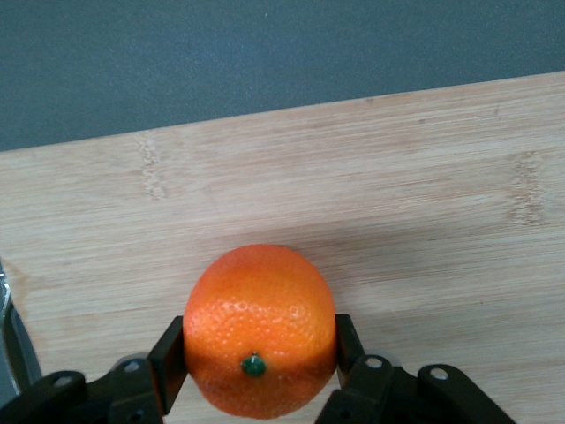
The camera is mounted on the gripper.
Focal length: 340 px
What's the 3D distance point x=279, y=134 to point x=381, y=168? Answer in cm. Round it. Return JSON.
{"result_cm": 5}
Now find how far point x=513, y=28 is from point x=258, y=206. Answer in cm. Round it. Return JSON.
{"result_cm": 15}
Point x=381, y=168 vs point x=293, y=307: is the first one farther from the camera? Return JSON.
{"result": true}
What's the distance between point x=293, y=307 and point x=234, y=64? Answer in cm. Round it. Return JSON.
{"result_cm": 13}
depth from camera for point x=234, y=64
Answer in cm. Round it. Return JSON.
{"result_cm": 17}
please estimate depth for point x=279, y=134
Answer in cm. Round it. Return JSON.
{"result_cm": 17}
Give the depth of point x=19, y=103 relative to the camera. Answer in cm. Round it. Return JSON.
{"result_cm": 18}
